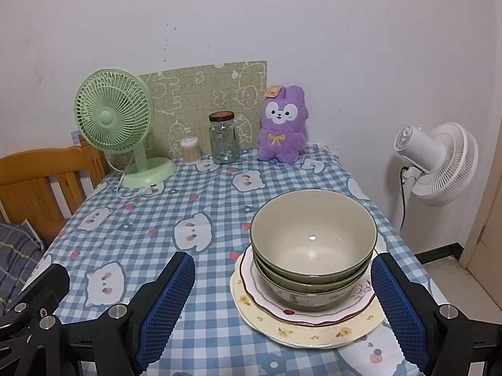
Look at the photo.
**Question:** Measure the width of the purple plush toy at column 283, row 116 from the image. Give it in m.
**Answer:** ~0.120 meters.

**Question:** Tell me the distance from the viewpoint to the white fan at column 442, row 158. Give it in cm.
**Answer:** ~73.3 centimeters.

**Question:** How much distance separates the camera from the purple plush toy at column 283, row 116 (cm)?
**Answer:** ~72.3 centimeters.

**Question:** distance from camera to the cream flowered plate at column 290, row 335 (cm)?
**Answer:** ~24.8 centimeters.

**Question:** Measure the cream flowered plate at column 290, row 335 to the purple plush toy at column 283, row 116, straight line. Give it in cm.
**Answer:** ~58.6 centimeters.

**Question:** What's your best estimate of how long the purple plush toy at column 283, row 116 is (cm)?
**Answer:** ~21.8 centimeters.

